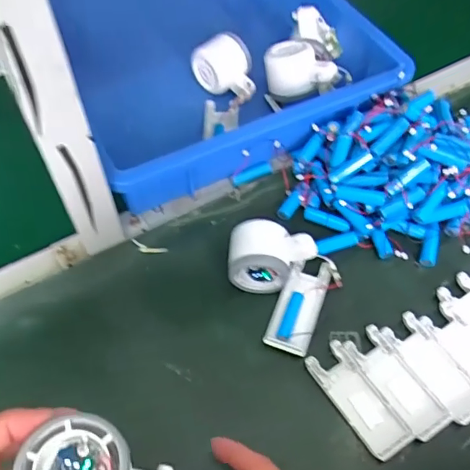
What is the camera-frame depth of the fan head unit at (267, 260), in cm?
47.7
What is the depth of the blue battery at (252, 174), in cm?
54.8
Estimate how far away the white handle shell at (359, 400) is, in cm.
42.7
